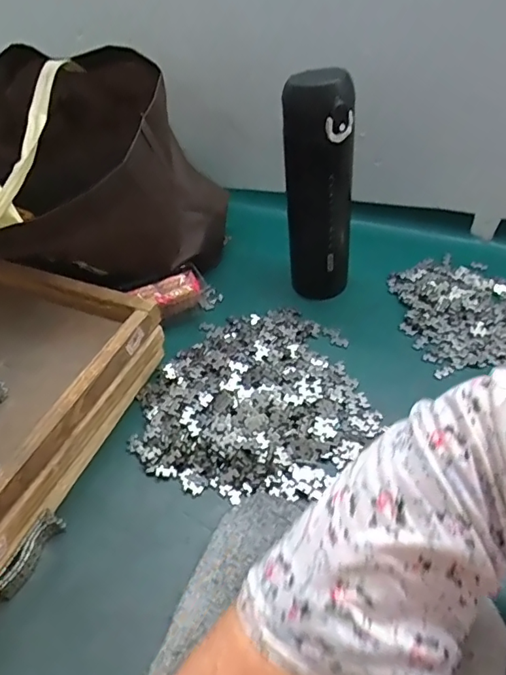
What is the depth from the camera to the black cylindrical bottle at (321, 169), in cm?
50.6
